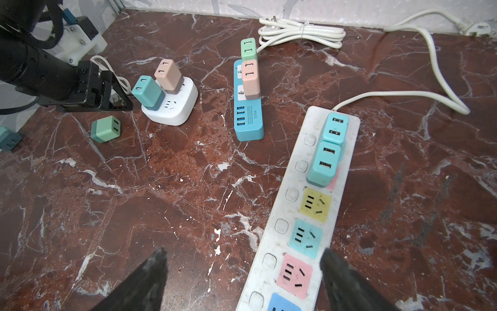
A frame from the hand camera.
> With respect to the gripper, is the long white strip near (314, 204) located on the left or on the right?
right
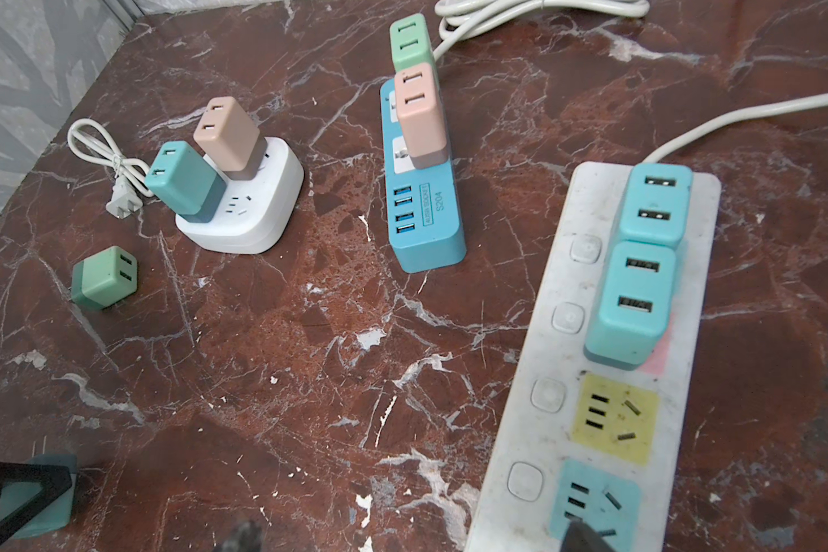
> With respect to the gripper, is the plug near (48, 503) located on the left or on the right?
left
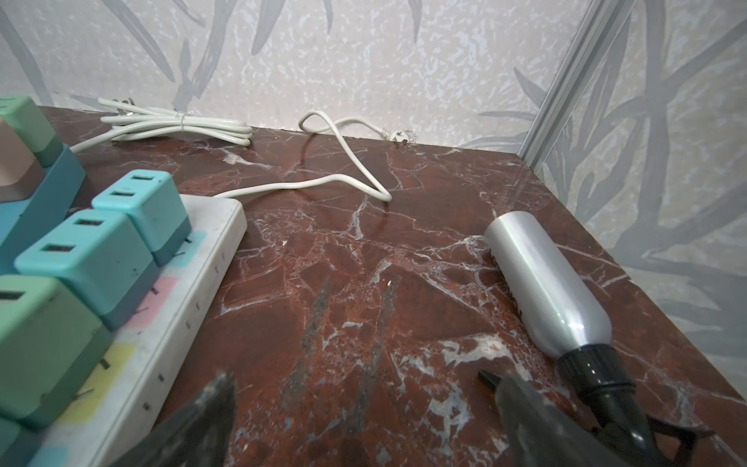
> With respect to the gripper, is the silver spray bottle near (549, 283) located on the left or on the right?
right
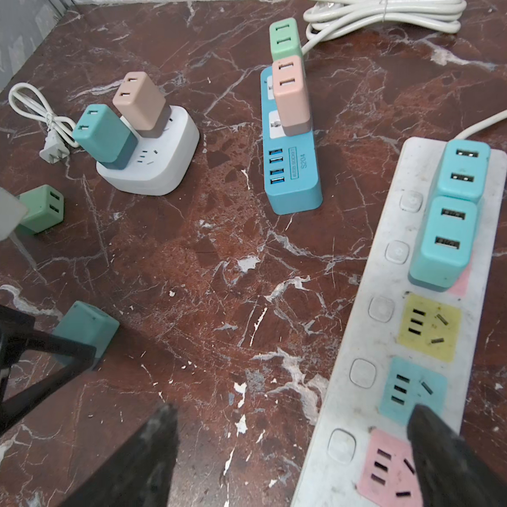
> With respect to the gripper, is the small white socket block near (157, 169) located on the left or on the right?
left
